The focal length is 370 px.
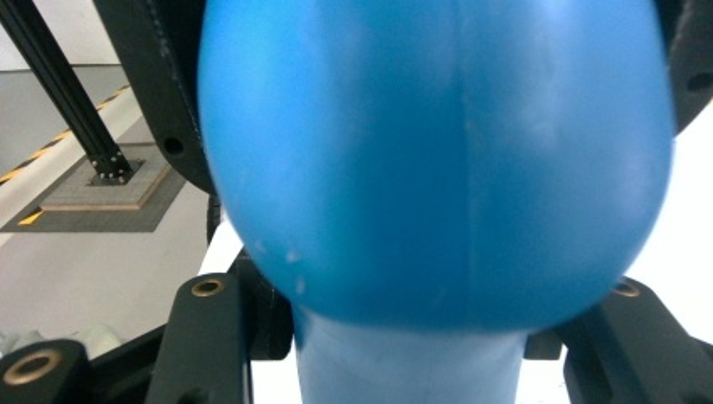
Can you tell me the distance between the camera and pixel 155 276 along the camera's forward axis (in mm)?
1111

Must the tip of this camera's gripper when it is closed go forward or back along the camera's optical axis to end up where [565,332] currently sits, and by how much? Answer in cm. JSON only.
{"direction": "back", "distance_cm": 3.8}

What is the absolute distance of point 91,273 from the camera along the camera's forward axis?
1140 millimetres

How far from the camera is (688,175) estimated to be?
0.31 meters

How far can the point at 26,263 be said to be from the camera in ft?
3.92

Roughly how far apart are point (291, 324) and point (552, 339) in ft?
0.19

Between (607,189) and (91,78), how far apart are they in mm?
3066

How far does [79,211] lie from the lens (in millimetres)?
1377

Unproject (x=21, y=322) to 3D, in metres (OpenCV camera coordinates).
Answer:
(-0.946, 0.341, 1.027)

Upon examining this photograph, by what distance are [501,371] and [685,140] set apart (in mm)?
412

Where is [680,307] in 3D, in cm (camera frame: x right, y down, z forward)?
(19.5, 6.4, 21.9)

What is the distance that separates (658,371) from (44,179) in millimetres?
2039

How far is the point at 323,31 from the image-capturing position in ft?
0.13

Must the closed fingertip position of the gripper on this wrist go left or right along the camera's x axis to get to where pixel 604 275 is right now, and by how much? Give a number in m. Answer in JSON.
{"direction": "right", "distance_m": 0.025}

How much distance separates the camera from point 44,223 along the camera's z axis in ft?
4.40

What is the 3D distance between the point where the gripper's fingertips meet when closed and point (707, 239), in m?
0.28

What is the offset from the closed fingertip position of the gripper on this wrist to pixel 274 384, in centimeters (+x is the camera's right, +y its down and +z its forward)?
(-5.4, 9.5, 9.0)

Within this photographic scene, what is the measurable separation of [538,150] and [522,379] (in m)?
0.20

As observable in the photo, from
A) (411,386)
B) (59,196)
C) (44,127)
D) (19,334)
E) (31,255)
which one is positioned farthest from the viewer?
(44,127)

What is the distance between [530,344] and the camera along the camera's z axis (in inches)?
3.17

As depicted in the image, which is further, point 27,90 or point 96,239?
point 27,90

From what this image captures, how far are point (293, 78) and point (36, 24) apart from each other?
62.05 inches

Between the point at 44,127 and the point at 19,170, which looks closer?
the point at 19,170

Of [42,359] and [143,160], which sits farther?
[143,160]

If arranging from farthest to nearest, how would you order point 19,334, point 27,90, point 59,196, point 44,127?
point 27,90 > point 44,127 > point 59,196 > point 19,334

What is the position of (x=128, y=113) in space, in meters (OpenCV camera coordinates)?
(-1.208, -0.468, 1.932)

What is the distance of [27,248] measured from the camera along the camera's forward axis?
1.25 meters
